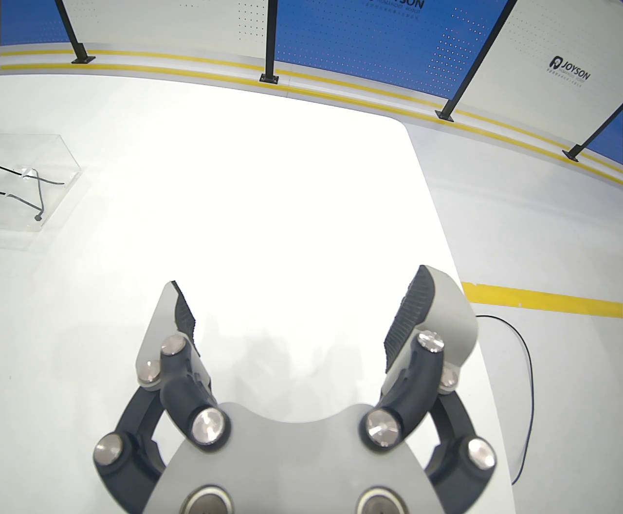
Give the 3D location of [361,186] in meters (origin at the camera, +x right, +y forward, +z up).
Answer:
(0.080, 0.303, 0.093)

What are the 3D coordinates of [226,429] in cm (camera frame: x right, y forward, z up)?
(-1.7, 5.6, -4.0)

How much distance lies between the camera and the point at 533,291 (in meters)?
1.165

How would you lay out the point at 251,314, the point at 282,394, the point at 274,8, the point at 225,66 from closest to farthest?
1. the point at 282,394
2. the point at 251,314
3. the point at 274,8
4. the point at 225,66

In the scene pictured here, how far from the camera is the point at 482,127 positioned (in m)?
1.978

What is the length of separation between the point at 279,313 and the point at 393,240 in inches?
5.94

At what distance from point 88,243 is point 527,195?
7.765ft

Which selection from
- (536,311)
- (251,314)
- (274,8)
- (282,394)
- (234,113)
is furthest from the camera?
(274,8)

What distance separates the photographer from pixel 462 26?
1.442 m

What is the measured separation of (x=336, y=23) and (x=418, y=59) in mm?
675

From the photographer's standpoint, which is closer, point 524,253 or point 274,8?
point 524,253

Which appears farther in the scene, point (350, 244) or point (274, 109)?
point (274, 109)

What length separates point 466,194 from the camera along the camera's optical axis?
1.477m

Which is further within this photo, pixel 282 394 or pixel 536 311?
pixel 536 311

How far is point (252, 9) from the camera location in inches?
55.83

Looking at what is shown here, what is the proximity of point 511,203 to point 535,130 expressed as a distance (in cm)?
124.5

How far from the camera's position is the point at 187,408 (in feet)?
0.212

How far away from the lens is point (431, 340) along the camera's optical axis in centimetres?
7.6

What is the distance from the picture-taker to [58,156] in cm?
26.5

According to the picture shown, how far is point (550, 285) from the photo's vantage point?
1.182 metres

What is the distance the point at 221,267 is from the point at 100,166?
0.662 ft

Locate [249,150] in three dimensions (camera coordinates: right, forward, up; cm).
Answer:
(-6.8, 31.2, 14.4)

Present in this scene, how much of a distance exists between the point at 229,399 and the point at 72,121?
0.413 meters
